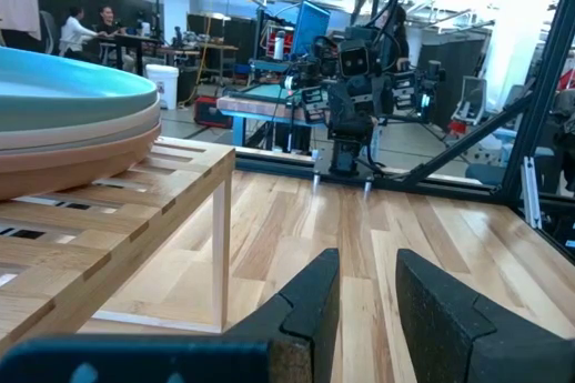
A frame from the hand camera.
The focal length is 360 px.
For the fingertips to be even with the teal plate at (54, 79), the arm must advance 16.9 centimeters.
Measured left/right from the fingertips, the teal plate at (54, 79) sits 21.2 centimeters to the left.
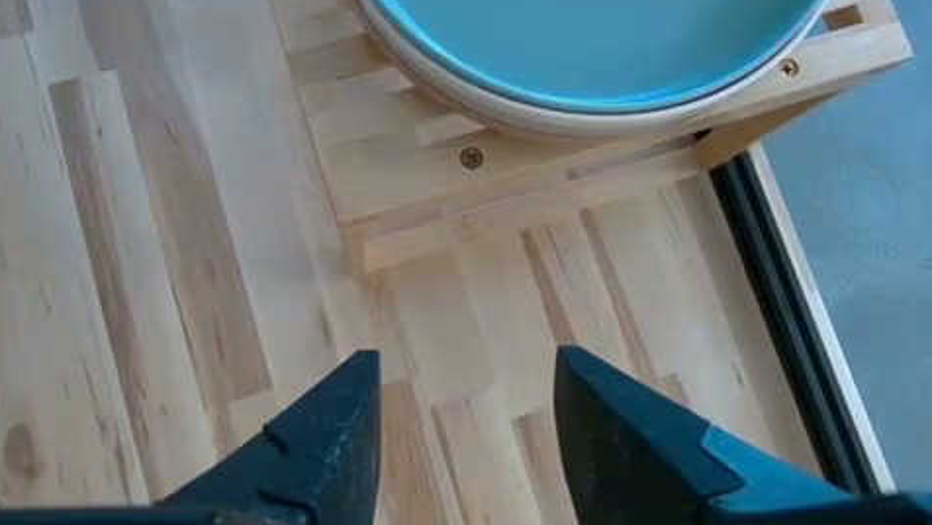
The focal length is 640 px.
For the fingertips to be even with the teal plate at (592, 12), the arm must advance 15.6 centimeters.
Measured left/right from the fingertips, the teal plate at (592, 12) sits 5.6 centimeters to the right.
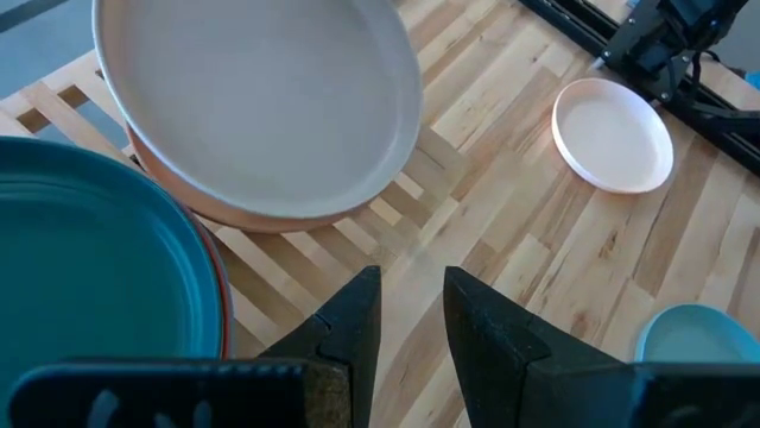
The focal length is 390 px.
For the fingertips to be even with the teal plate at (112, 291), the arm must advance 6.4 centimeters.
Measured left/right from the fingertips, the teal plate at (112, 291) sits 14.1 centimeters to the left.
